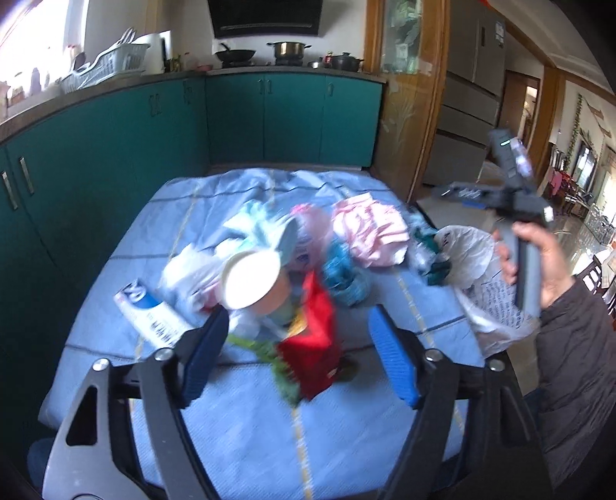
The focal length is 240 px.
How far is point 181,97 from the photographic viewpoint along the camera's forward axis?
0.95 metres

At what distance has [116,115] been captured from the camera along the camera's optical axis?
1.667 ft

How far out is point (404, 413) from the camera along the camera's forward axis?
15.9 cm

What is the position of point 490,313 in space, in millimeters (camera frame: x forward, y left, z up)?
(384, -427, -146)

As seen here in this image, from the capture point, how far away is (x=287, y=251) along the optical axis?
0.23 metres

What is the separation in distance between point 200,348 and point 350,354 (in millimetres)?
169

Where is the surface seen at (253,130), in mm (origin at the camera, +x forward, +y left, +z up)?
(1505, 318, 830)

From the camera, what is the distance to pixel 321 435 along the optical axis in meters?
0.15

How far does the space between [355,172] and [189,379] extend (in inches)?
73.05

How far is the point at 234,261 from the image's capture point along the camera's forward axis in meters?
0.18

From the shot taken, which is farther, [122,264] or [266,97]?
[266,97]

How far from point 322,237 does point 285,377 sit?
154 millimetres

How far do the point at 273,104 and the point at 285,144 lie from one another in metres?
0.31

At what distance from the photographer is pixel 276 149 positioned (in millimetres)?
1617

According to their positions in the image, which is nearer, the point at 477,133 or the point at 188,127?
the point at 188,127

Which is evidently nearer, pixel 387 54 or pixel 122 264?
pixel 122 264

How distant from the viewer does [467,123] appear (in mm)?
1293
